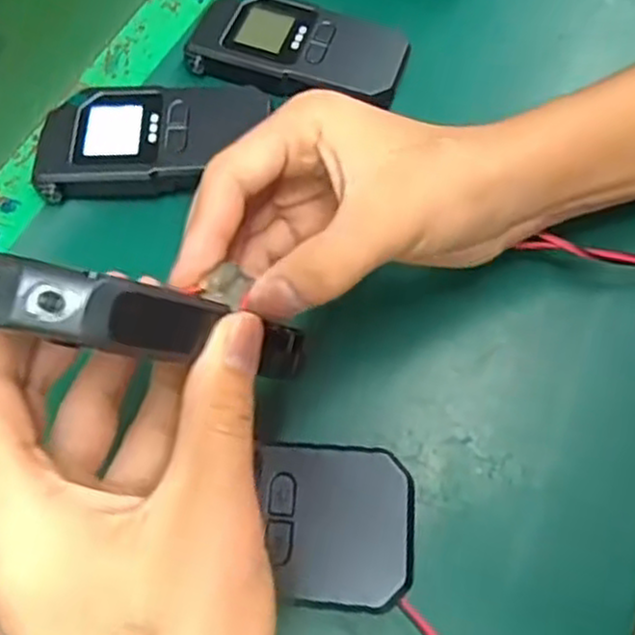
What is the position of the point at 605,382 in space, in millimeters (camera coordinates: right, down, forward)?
(127, 26, 340)

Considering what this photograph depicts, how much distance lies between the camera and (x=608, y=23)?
1.376ft

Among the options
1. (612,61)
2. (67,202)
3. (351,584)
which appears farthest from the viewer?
(612,61)

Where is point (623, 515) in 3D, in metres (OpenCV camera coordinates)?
(0.121, 0.075, 0.317)

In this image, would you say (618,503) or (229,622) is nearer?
(229,622)

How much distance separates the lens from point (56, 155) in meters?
0.353

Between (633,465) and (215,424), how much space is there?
0.195 meters

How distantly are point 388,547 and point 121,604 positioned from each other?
0.112 metres

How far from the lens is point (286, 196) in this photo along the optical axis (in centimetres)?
30.6

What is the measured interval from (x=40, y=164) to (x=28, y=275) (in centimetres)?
18.7

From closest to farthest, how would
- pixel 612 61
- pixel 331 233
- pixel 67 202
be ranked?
pixel 331 233
pixel 67 202
pixel 612 61

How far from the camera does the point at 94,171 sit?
1.151ft

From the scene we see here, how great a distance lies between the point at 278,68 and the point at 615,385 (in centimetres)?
22.6

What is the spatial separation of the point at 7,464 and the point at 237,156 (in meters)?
0.129

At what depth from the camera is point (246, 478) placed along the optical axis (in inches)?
8.45

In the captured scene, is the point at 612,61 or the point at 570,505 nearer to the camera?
the point at 570,505

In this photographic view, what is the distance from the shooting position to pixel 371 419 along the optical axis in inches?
13.02

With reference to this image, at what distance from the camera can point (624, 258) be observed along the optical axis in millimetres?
340

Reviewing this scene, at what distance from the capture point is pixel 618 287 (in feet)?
1.183

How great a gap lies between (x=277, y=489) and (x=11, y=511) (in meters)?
0.114

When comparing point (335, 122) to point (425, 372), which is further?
point (425, 372)

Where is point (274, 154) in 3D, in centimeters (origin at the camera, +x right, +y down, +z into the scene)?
(-1.7, -6.2, 27.0)

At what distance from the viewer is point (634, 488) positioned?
32.1 cm
